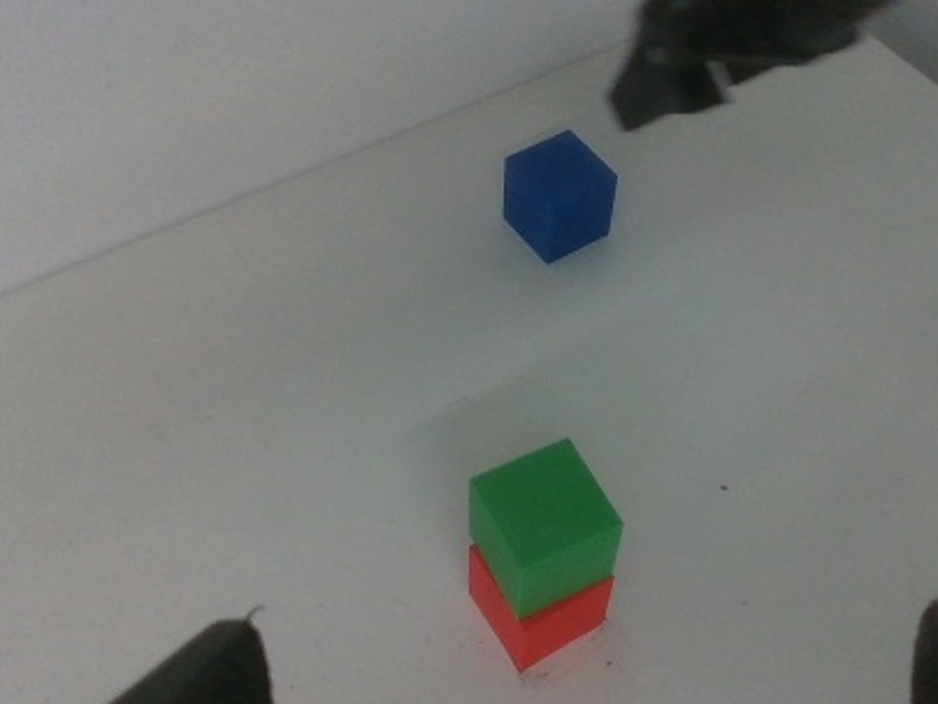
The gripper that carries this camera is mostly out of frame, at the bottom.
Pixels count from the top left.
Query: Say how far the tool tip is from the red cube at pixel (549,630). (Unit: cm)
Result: about 37.5 centimetres
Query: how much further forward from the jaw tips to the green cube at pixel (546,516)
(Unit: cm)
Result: about 29.2 centimetres
